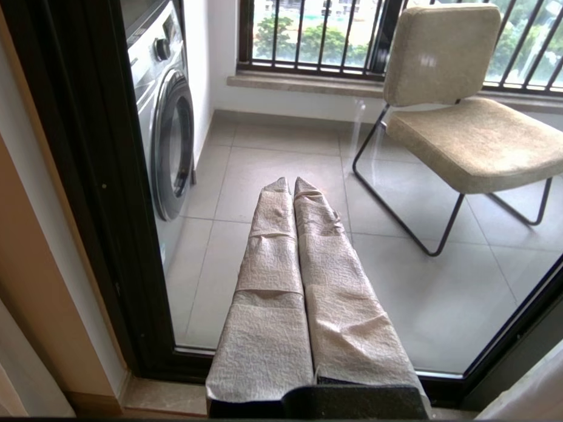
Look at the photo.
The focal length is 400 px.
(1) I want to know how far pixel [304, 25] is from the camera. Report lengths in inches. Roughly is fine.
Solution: 84 in.
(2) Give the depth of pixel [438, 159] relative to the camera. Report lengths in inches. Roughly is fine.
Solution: 59 in.
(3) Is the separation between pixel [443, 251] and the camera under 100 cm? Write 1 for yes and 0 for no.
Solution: 0
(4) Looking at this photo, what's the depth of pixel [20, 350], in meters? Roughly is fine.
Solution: 0.77 m.
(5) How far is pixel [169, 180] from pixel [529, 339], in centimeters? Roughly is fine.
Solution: 103 cm.
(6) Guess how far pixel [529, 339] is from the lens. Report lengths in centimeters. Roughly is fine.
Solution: 94 cm.
